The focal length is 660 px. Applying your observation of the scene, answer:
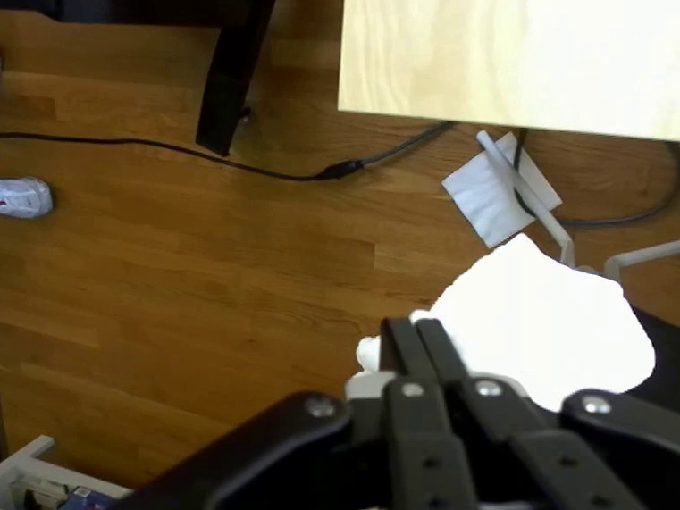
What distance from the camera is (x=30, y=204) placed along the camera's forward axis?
5.242ft

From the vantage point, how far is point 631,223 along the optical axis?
123.9 cm

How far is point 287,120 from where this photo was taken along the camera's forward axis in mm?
1416

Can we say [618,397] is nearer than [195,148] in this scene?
Yes

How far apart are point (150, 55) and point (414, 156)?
2.123ft

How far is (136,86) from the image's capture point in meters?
1.517

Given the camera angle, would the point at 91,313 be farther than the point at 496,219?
Yes

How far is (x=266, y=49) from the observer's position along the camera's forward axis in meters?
1.389

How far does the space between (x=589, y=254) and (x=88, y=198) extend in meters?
1.189

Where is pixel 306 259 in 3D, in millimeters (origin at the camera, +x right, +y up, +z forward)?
(-77, -11, 1493)

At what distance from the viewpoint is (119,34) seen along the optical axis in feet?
4.909

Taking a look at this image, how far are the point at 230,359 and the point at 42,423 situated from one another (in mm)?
779

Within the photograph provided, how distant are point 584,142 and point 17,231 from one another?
1.450m

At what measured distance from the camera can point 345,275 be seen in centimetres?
147.2

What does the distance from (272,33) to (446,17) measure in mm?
931

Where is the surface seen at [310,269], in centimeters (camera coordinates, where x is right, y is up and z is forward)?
(-6.9, -3.3, 149.9)

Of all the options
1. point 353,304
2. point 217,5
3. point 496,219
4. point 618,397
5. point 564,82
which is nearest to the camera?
point 618,397

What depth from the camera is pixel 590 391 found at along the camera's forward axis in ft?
0.415

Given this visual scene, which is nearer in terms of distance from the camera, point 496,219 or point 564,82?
point 564,82

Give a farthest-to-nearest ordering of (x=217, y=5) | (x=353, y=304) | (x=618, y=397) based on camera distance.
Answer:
(x=353, y=304) > (x=217, y=5) > (x=618, y=397)

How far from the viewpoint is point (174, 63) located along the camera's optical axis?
1.464 metres

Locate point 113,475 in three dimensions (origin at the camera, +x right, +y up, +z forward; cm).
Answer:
(-69.2, -67.6, 194.0)

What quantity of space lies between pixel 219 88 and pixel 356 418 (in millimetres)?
1191
